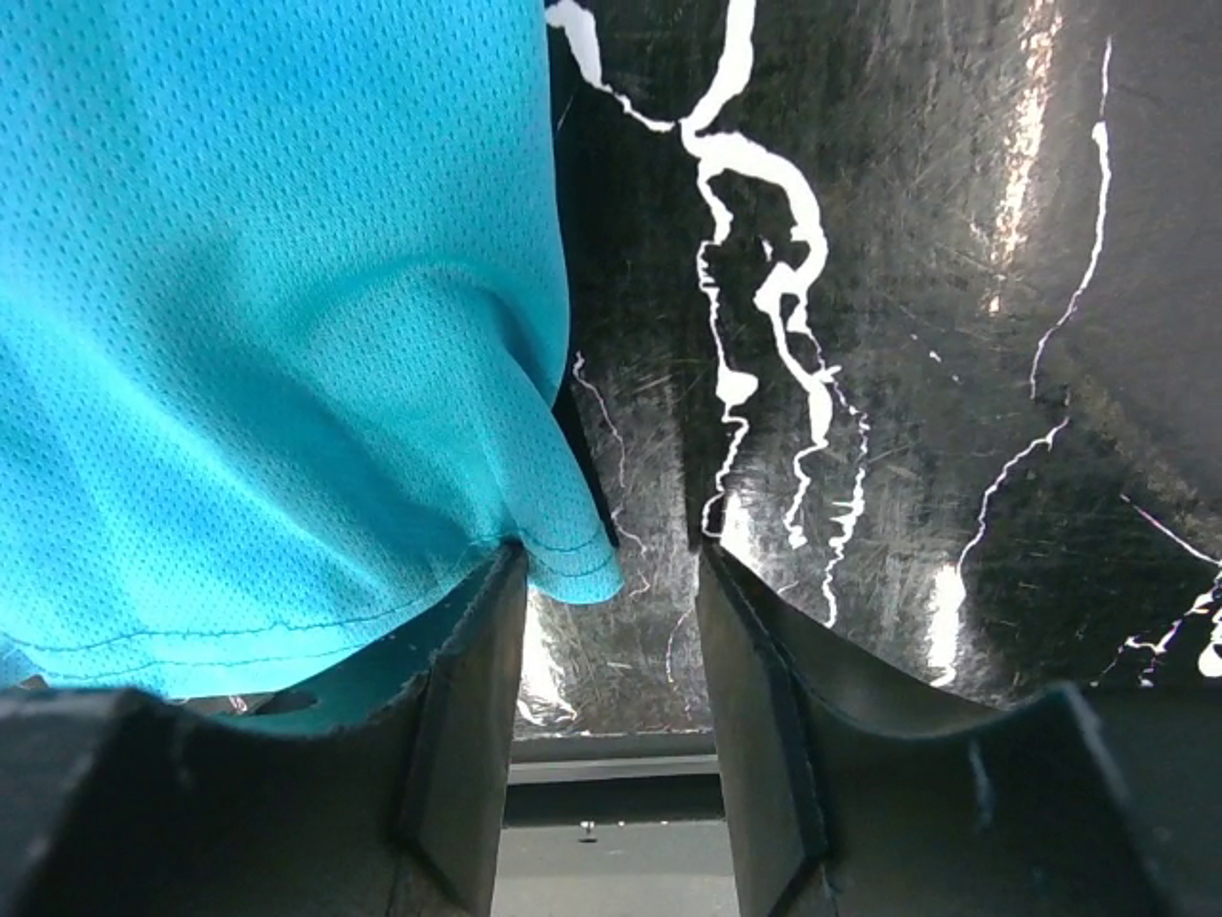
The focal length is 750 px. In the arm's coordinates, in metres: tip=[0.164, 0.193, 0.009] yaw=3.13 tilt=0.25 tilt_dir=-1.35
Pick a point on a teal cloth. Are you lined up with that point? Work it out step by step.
Teal cloth: pixel (287, 297)
Where the gripper would land: (609, 564)
Offset right in the image ≈ -0.044 m
Offset up in the image ≈ 0.061 m
Image right, in the arm's axes = (cos(yaw), sin(yaw)) = (cos(3.13), sin(3.13)) = (-1.000, 0.012)
Image up, in the arm's axes = (-sin(yaw), cos(yaw)) = (-0.012, -1.000)
Move = offset right × image right + offset up × image up = -0.044 × (-1.000, 0.012) + 0.061 × (-0.012, -1.000) = (0.043, -0.062) m
Goal = tip + move = (0.164, 0.193) + (0.043, -0.062) = (0.207, 0.131) m
Distance to move = √(0.043² + (-0.062)²) = 0.075 m
Lined up (within 0.02 m)? 0.075 ≥ 0.02, so no
